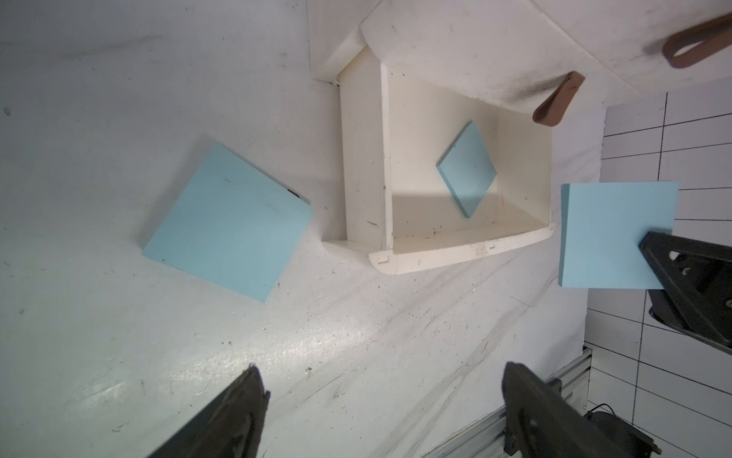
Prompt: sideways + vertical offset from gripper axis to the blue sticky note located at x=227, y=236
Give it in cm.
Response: left by 10.3 cm, up by 0.5 cm

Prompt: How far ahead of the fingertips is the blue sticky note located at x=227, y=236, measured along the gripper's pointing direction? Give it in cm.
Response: approx. 9.3 cm

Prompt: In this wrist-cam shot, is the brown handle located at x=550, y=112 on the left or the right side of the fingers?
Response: right

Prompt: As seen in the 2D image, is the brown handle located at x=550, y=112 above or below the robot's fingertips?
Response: above

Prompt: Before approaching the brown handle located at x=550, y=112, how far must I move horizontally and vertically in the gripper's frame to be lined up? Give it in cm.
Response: right by 12.2 cm, up by 7.6 cm

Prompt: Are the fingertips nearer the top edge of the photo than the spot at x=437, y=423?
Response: yes

